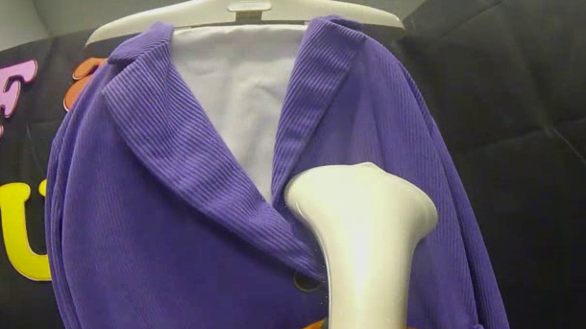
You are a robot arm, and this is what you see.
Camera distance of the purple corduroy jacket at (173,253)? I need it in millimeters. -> 198 mm
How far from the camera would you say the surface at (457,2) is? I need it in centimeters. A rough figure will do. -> 73 cm
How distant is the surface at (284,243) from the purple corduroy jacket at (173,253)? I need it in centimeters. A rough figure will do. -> 8 cm
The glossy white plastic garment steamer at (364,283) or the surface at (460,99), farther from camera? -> the surface at (460,99)
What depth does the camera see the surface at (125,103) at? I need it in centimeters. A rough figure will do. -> 21 cm
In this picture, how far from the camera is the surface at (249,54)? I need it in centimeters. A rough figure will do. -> 28 cm
